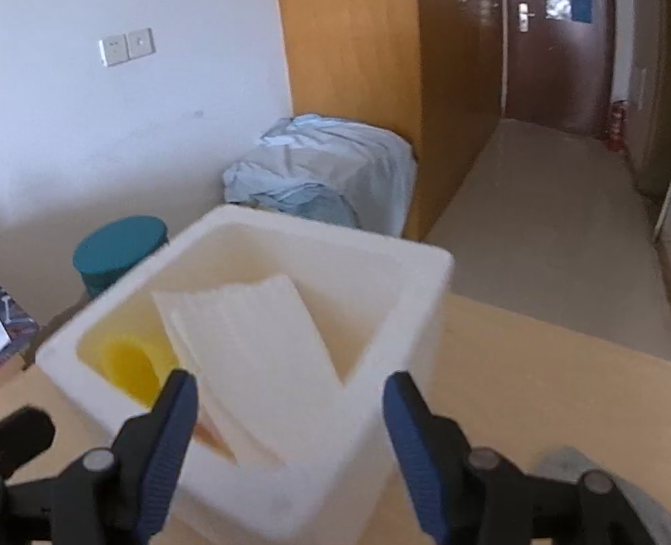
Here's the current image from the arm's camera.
Operator: Find the real distance, not the image one, between the surface at [238, 130] and the surface at [43, 187]. Give it in feet.
Robot: 2.5 feet
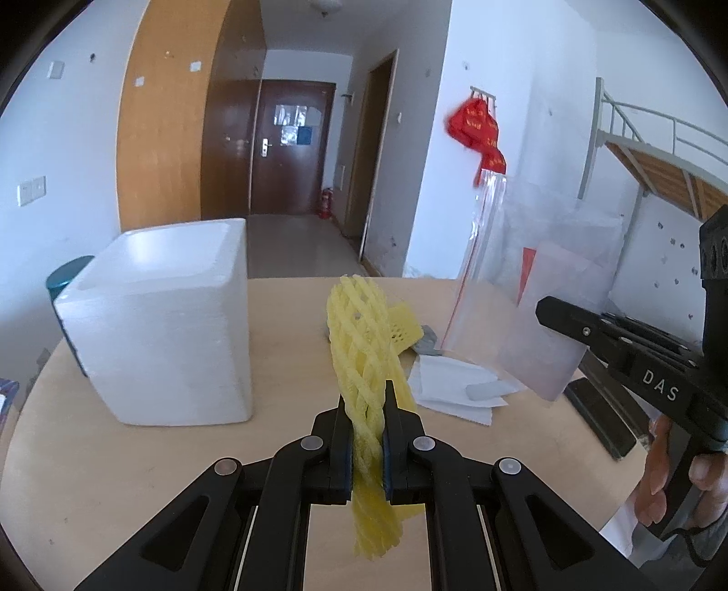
Operator: Find the real distance, not the image one, between the surface at [370, 215] and the surface at [374, 268]. Give it in feet.
Robot: 1.5 feet
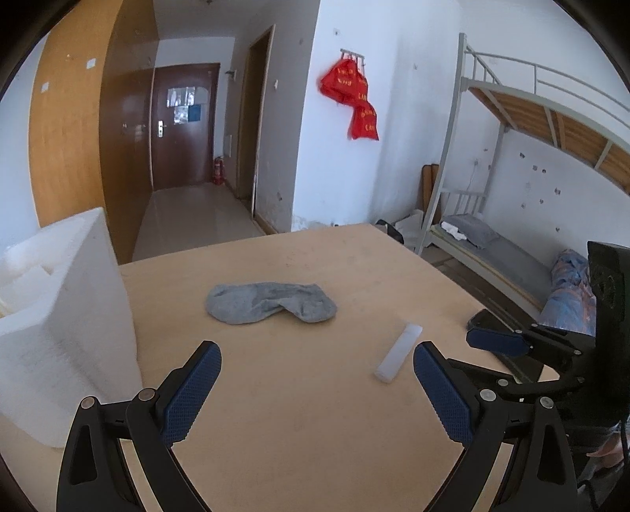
Operator: Find the real distance, not the image one, between the surface at [371, 105] and the surface at [373, 197]. Give it in feet.
Robot: 2.5 feet
